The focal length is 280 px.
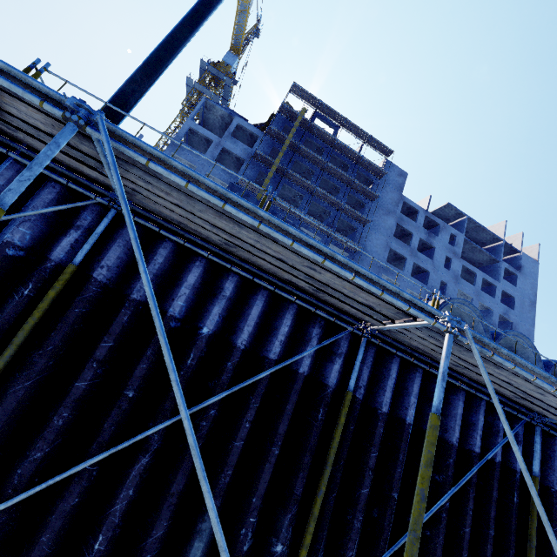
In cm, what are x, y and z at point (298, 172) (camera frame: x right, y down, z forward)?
(261, -1410, 3712)

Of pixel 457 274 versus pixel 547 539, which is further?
pixel 457 274

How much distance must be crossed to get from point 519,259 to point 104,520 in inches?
2315

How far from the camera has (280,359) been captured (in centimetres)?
407

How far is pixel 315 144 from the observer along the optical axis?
119 ft

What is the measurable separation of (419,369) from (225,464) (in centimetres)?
339

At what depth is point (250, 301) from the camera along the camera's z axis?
4086 mm

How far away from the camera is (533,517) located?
4.66 m

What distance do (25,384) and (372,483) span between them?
15.4 ft

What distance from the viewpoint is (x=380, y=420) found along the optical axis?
428 centimetres

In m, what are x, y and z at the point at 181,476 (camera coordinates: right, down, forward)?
(-1.14, 2.33, 3.28)

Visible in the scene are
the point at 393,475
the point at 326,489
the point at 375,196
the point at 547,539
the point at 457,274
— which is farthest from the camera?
the point at 457,274

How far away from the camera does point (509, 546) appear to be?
4.55 metres

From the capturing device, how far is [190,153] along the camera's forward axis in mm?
30016

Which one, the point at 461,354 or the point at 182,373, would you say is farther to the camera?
the point at 461,354

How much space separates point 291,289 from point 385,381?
86.0 inches

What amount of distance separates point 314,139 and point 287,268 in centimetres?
3743

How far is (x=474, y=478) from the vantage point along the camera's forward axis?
15.1ft

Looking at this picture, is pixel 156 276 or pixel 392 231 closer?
pixel 156 276

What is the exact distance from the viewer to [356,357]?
450cm

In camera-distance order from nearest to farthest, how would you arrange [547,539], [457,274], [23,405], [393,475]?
1. [23,405]
2. [393,475]
3. [547,539]
4. [457,274]

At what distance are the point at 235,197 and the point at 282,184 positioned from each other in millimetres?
32218

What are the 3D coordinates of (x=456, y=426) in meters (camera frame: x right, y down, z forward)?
(3.01, 2.51, 4.71)
